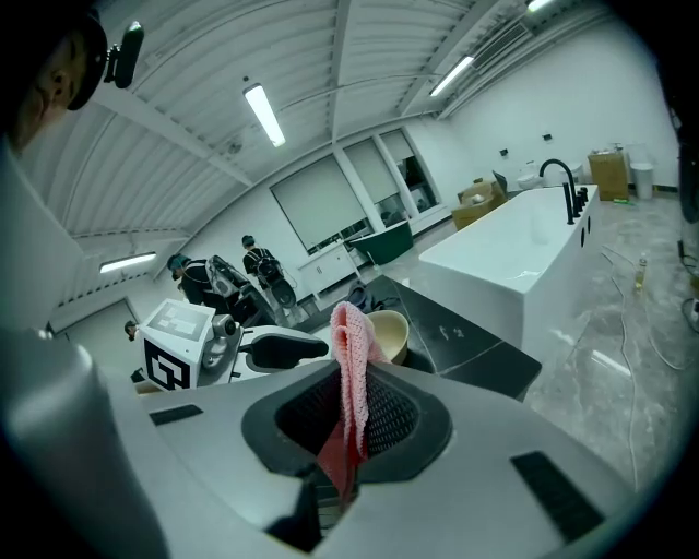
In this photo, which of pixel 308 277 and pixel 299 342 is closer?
pixel 299 342

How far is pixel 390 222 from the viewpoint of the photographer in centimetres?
368.7

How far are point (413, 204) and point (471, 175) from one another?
2.051 metres

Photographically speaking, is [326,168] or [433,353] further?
[326,168]

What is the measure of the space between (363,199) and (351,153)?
1121 millimetres

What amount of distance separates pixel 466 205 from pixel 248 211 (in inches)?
160.33

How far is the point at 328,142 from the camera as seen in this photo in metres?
2.808

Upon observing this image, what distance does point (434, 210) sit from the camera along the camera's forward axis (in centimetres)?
355.2

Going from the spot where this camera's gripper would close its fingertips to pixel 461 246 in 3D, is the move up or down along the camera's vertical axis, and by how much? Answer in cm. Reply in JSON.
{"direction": "up", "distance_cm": 24.1}

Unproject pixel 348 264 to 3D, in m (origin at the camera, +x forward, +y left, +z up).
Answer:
(3.162, 0.041, 0.253)

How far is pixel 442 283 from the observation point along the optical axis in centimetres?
86.1

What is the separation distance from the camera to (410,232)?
10.259 ft

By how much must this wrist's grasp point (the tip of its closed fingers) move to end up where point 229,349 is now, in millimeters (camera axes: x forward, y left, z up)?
(37, 122, -24)

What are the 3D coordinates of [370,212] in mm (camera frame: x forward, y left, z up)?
(3487, -435, 1451)

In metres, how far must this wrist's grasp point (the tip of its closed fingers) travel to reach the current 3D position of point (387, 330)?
0.171

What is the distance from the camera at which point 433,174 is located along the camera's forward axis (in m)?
3.335

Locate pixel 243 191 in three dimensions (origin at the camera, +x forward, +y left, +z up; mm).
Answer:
(2767, 2190, 1752)

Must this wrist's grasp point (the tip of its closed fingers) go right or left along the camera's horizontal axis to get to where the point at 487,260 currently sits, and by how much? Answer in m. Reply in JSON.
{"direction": "right", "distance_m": 0.612}

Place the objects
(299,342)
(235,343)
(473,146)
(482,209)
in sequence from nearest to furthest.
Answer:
(235,343) < (299,342) < (482,209) < (473,146)

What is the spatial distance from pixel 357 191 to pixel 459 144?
3174 mm

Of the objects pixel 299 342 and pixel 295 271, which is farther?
pixel 295 271

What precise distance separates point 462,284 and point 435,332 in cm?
60.1

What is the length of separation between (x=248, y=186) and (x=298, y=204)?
1103 mm

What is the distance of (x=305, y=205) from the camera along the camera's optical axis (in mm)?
3307

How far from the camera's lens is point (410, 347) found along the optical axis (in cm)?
23.2

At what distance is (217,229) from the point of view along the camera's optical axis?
2.979 meters

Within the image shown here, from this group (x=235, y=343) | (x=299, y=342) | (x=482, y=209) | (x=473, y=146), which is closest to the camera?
(x=235, y=343)
